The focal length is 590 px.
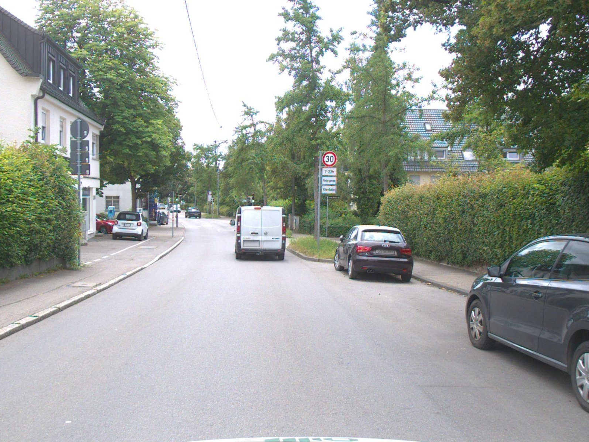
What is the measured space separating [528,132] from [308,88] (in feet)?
66.8

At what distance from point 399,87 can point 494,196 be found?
19.7 meters

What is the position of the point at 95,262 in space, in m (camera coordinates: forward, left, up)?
(19.89, 6.72, -1.33)

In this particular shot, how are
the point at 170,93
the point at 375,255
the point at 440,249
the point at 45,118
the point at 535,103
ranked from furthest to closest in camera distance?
1. the point at 170,93
2. the point at 45,118
3. the point at 440,249
4. the point at 375,255
5. the point at 535,103

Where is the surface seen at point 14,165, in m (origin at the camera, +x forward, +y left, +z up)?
(12.89, 6.14, 1.17)

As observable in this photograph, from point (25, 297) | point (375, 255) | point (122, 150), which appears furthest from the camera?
point (122, 150)

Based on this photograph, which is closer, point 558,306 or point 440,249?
point 558,306

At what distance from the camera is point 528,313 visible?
622 cm

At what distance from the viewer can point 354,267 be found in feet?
52.1

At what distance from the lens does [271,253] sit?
21577 millimetres

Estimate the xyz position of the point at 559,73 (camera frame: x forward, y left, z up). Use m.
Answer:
(10.06, -4.44, 2.35)

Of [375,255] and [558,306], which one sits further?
[375,255]

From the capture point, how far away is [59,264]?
1590 cm

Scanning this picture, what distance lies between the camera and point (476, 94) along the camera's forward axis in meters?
9.43

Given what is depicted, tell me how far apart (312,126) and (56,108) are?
11.7m

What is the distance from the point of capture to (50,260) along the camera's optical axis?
595 inches

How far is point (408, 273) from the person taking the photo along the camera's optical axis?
1595 centimetres

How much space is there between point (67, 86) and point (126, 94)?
310 inches

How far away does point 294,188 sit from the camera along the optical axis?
54124 mm

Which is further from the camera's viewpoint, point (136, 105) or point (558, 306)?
point (136, 105)

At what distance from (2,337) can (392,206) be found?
19516mm

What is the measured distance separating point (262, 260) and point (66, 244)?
7.66m

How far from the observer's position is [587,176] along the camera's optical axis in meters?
11.5
